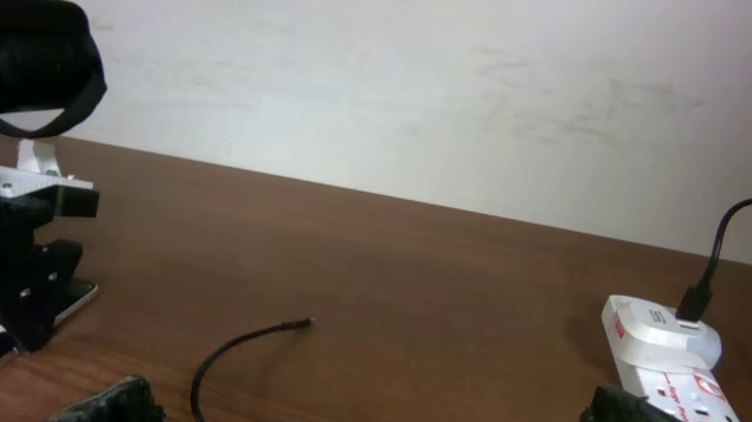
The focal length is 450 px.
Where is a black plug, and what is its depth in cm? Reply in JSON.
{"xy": [692, 306], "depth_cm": 33.7}
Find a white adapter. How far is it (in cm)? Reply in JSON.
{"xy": [665, 349], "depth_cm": 32.6}
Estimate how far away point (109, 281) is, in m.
0.404
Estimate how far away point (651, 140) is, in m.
0.538
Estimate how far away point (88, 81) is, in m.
0.297
